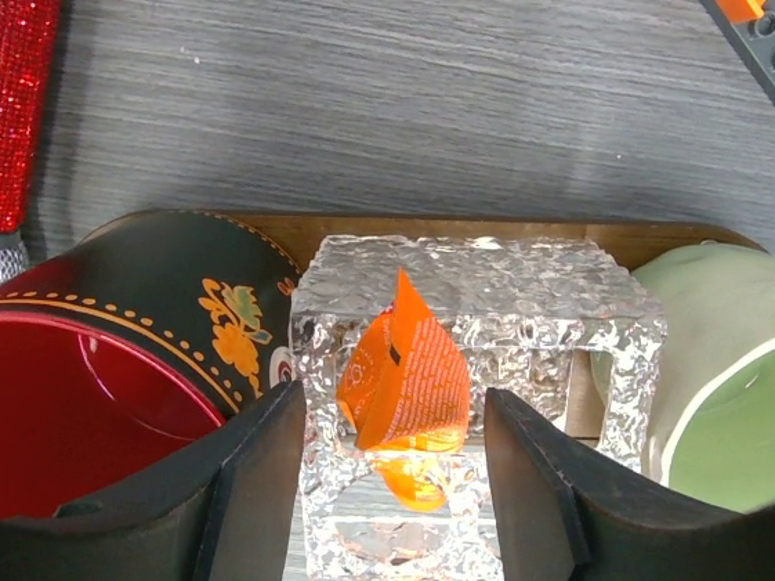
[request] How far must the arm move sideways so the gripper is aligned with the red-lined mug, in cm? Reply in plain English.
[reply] 12.7 cm to the left.
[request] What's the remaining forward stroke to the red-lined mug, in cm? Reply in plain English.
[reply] Around 3.5 cm to go.
